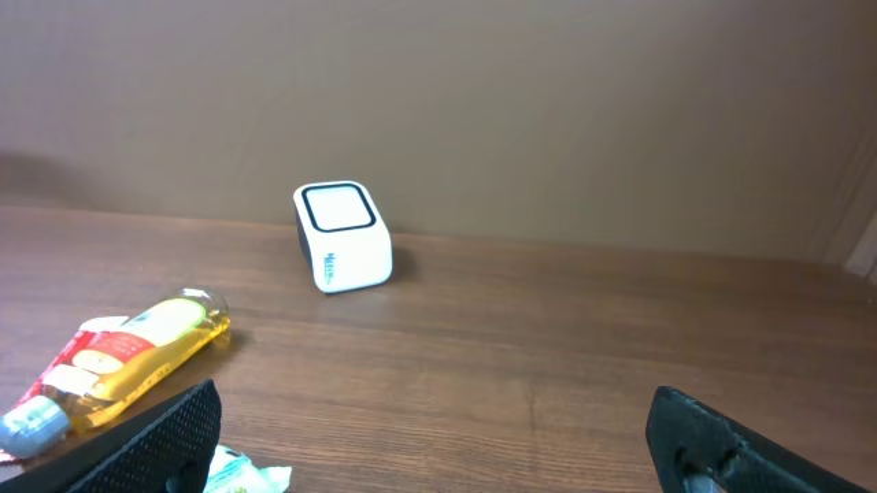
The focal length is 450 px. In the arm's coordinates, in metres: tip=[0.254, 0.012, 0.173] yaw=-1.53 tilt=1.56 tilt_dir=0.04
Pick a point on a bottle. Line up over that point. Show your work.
Bottle: pixel (104, 370)
Spot straight below the gripper: below the image
Error right in the image ≈ -0.220 m
Error up in the image ≈ 0.163 m
Image right, in the arm's axes = (cos(yaw), sin(yaw)) = (cos(-1.53), sin(-1.53)) = (0.041, -0.999)
Image up, in the arm's axes = (-sin(yaw), cos(yaw)) = (0.999, 0.041)
Move = error right * image right + error up * image up = -0.220 * (0.041, -0.999) + 0.163 * (0.999, 0.041) = (0.154, 0.226) m
New position = tip + move = (0.254, 0.012) + (0.154, 0.226) = (0.408, 0.238) m
Distance to move = sqrt(0.154^2 + 0.226^2) = 0.273 m
Lined up before moving (within 0.02 m)? 0.273 >= 0.02, so no
